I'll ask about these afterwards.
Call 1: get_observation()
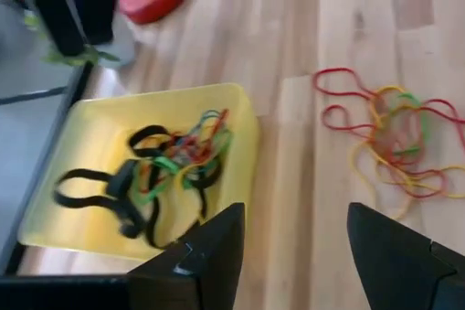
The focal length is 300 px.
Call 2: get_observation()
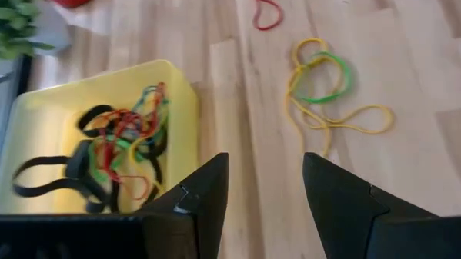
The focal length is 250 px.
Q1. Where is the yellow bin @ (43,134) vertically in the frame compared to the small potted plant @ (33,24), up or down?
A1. down

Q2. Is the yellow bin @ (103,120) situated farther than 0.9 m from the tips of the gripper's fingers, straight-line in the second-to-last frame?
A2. no

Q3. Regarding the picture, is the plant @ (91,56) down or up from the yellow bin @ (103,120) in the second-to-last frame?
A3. up

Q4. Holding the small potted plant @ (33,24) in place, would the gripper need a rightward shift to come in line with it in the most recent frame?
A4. no

